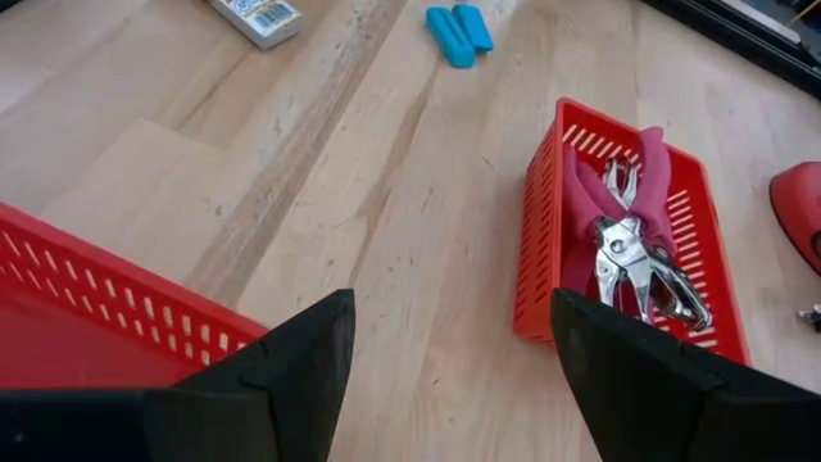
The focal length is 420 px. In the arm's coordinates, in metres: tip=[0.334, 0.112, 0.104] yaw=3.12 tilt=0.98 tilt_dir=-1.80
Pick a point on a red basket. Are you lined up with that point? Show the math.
Red basket: at (603, 139)
Going straight down, the gripper lands at: (368, 391)
Offset right in the picture ~ 0.134 m
Offset up in the picture ~ 0.155 m
Picture right, in the arm's axes = (cos(yaw), sin(yaw)) = (cos(3.12), sin(3.12)) = (-1.000, 0.022)
Picture up, in the arm's axes = (-sin(yaw), cos(yaw)) = (-0.022, -1.000)
Move = offset right * picture right + offset up * picture up = 0.134 * (-1.000, 0.022) + 0.155 * (-0.022, -1.000) = (-0.137, -0.152) m
Target = tip + move = (0.334, 0.112) + (-0.137, -0.152) = (0.197, -0.040) m
Distance to move = sqrt((-0.137)**2 + (-0.152)**2) = 0.205 m
Lined up (within 0.02 m)? 0.205 >= 0.02, so no
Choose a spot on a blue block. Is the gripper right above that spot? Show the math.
Blue block: at (445, 31)
Going straight down, the gripper lands at: (368, 391)
Offset right in the picture ~ 0.039 m
Offset up in the picture ~ 0.273 m
Picture right, in the arm's axes = (cos(yaw), sin(yaw)) = (cos(3.12), sin(3.12)) = (-1.000, 0.022)
Picture up, in the arm's axes = (-sin(yaw), cos(yaw)) = (-0.022, -1.000)
Move = offset right * picture right + offset up * picture up = 0.039 * (-1.000, 0.022) + 0.273 * (-0.022, -1.000) = (-0.045, -0.272) m
Target = tip + move = (0.334, 0.112) + (-0.045, -0.272) = (0.289, -0.160) m
Distance to move = sqrt((-0.045)**2 + (-0.272)**2) = 0.276 m
Lined up (within 0.02 m)? 0.276 >= 0.02, so no
